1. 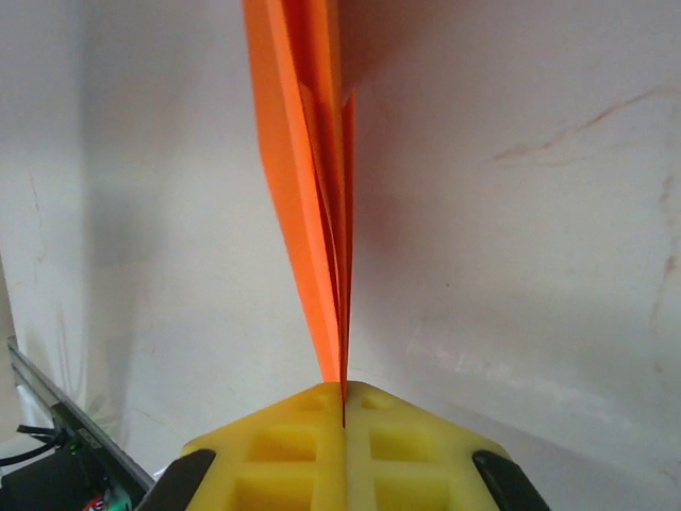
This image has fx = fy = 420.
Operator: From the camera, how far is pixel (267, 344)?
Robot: 18.4 centimeters
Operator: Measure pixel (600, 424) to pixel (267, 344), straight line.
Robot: 12.6 centimeters
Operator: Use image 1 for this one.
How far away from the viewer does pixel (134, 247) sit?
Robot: 25.8 centimeters
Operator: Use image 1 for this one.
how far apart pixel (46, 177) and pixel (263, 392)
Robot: 30.1 centimeters
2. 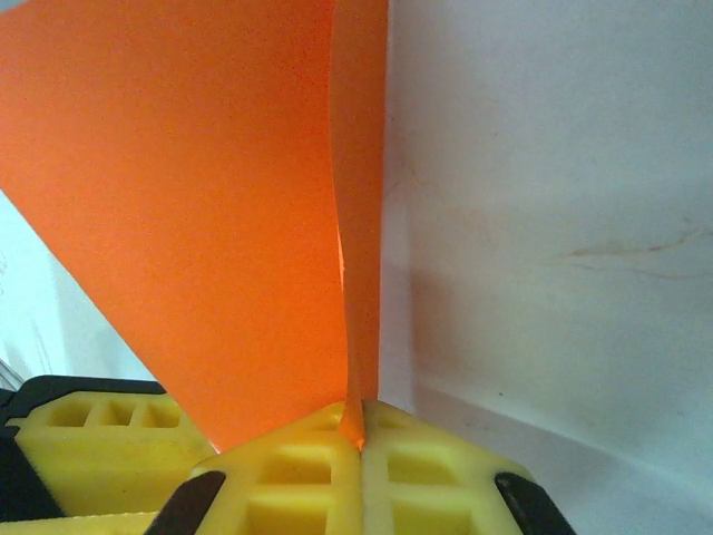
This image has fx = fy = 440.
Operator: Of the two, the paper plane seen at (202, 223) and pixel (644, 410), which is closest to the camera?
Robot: Pixel (644, 410)
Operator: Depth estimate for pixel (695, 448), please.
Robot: 7.7 centimeters
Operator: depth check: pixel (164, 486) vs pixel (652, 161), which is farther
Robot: Pixel (164, 486)
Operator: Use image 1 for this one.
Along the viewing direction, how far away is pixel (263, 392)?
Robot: 19.2 centimeters
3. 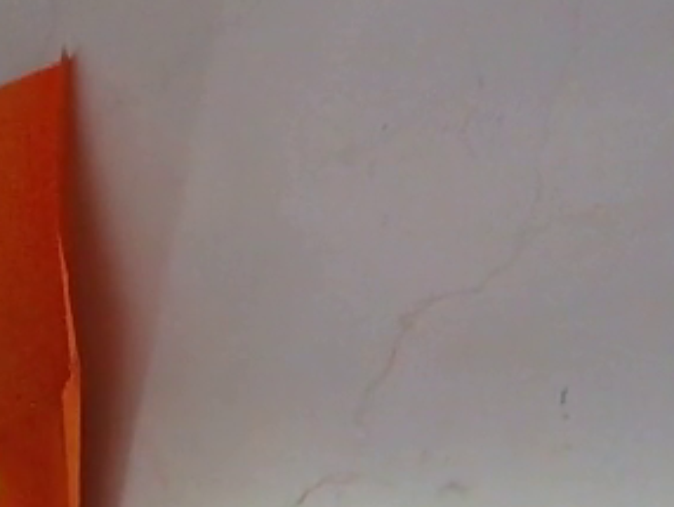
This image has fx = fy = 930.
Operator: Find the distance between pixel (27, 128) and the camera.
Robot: 29.2 centimeters
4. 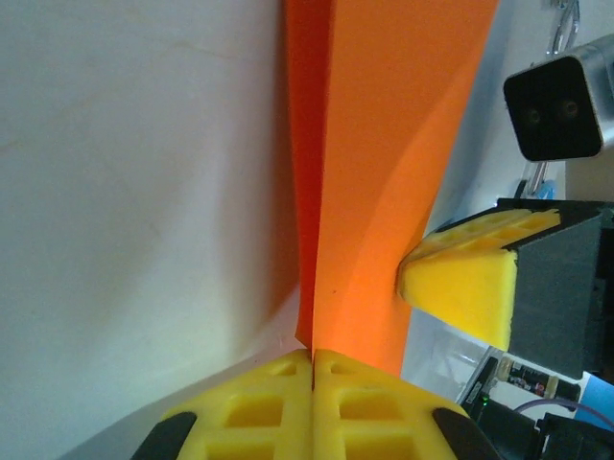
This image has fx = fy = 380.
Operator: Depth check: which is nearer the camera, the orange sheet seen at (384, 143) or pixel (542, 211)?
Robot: The orange sheet seen at (384, 143)
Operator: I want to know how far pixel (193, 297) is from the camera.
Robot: 7.3 centimeters
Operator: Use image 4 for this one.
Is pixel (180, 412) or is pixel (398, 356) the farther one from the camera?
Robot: Pixel (398, 356)
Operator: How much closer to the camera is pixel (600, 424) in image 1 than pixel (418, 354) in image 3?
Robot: 11.4 centimeters
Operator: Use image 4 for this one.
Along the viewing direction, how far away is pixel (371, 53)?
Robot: 9.2 centimeters
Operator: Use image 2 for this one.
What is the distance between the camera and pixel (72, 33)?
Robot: 12.9 centimeters
